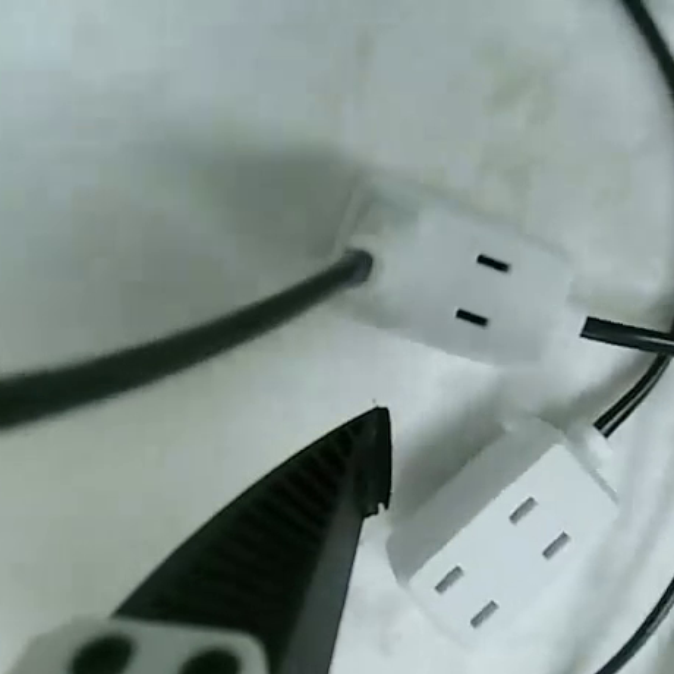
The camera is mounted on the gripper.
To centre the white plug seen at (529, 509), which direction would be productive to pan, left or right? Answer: right
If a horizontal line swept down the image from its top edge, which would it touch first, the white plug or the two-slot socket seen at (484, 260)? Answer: the two-slot socket
